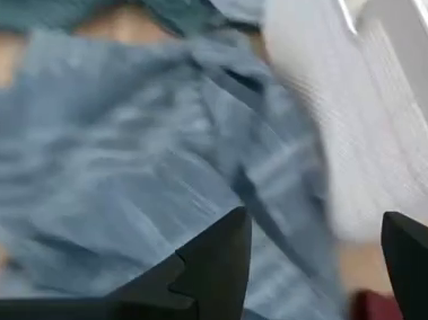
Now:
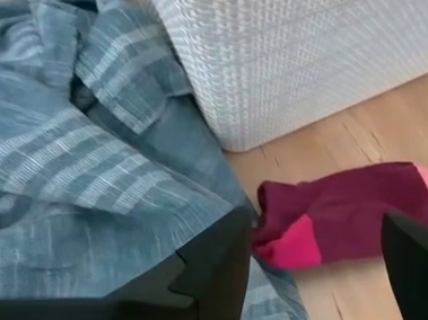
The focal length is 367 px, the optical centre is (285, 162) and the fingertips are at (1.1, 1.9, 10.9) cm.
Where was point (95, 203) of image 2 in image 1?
[255, 307]
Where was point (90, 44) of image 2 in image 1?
[260, 140]
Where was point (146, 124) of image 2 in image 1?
[294, 227]
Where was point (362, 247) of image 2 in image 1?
out of view
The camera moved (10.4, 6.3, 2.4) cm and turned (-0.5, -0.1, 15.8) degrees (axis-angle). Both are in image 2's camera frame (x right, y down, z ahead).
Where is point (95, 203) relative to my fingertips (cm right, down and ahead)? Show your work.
Same point in image 1: (255, 307)
Lens distortion: small
Corrected for the turn = (255, 307) rotated by (0.5, 0.1, -15.8) degrees = (296, 306)
Parallax in x = 296 - 95 = 201 px
Pixels from centre = 296 - 285 = 11 px
Depth = (focal length * move right - pixels from centre * move ahead) / parallax = (367 * 10.4 - 11 * 2.4) / 201 = (3816.8 - 26.4) / 201 = 3790.4 / 201 = 18.9 cm
Right of the camera = (x - centre x) * depth / focal length = (95 - 285) * 18.9 / 367 = -9.8 cm
Down from the camera = (y - centre y) * depth / focal length = (203 - 162) * 18.9 / 367 = 2.1 cm
Offset = (right, down, depth) - fingertips = (-9.8, 2.1, 18.9) - (1.1, 1.9, 10.9) = (-10.9, 0.2, 8.0) cm
Would the fingertips close on that exact spot? no
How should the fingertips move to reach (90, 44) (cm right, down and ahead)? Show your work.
Same point in image 1: (260, 140)
Lens distortion: small
Corrected for the turn = (260, 140) rotated by (0.5, 0.1, -15.8) degrees = (255, 144)
Parallax in x = 255 - 90 = 165 px
Pixels from centre = 255 - 285 = -30 px
Depth = (focal length * move right - pixels from centre * move ahead) / parallax = (367 * 10.4 - (-30) * 2.4) / 165 = (3816.8 - (-72)) / 165 = 3888.8 / 165 = 23.6 cm
Right of the camera ~ -12.7 cm
Down from the camera ~ -7.7 cm
Offset = (right, down, depth) - fingertips = (-12.7, -7.7, 23.6) - (1.1, 1.9, 10.9) = (-13.8, -9.6, 12.7) cm
Would the fingertips close on that exact spot? no
